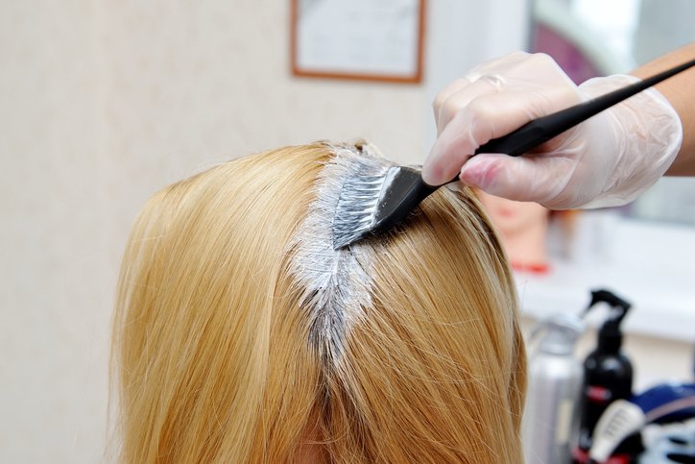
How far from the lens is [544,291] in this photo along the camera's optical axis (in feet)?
5.27

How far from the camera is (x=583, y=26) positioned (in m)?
1.79

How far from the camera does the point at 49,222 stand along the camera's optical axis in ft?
5.69

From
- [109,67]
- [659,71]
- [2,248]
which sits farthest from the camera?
[109,67]

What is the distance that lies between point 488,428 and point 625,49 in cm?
145

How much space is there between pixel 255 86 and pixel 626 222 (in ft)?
3.65

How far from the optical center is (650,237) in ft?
6.02

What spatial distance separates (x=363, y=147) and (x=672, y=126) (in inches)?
12.6

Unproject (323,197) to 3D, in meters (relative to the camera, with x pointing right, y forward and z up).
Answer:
(-0.02, 0.61, 0.03)

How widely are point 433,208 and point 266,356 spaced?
0.21 metres

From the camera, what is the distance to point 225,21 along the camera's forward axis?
70.6 inches

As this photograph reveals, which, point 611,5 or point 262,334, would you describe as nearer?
point 262,334

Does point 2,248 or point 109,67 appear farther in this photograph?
point 109,67

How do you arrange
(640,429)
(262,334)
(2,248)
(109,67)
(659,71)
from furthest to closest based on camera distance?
(109,67) → (2,248) → (640,429) → (659,71) → (262,334)

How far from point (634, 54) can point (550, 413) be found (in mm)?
1107

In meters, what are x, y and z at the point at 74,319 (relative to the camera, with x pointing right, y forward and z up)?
(-0.77, 1.86, -0.25)

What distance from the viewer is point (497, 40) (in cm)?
175

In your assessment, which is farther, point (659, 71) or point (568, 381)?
point (568, 381)

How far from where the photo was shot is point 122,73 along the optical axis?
194 cm

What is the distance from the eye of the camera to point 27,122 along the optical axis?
1623mm

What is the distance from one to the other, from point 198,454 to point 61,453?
1478mm

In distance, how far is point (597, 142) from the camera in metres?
0.60

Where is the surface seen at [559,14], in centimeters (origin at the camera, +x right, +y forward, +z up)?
(58, 181, 60)
